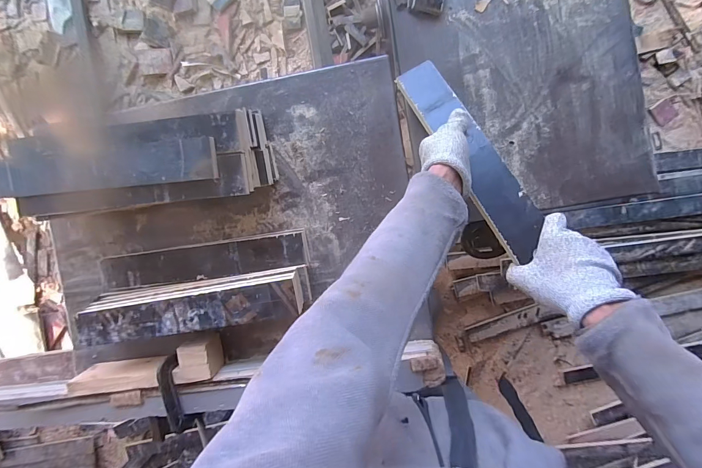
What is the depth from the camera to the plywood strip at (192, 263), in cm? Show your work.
Edges: (102, 275), (307, 247)
Real span parallel to the image plane ≈ 38.4 cm
Span in pixels = √((307 − 102)² + (275 − 247)²) = 207 px
Focal length ≈ 340 px
Distance from the camera = focal length × real span ÷ span in pixels = 340 × 38.4 ÷ 207 = 63.1 cm
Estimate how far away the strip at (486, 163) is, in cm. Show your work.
Edges: (413, 67), (534, 250)
Real span parallel to the image plane ≈ 32.5 cm
Span in pixels = √((534 − 413)² + (250 − 67)²) = 219 px
Distance from the camera = focal length × real span ÷ span in pixels = 340 × 32.5 ÷ 219 = 50.5 cm
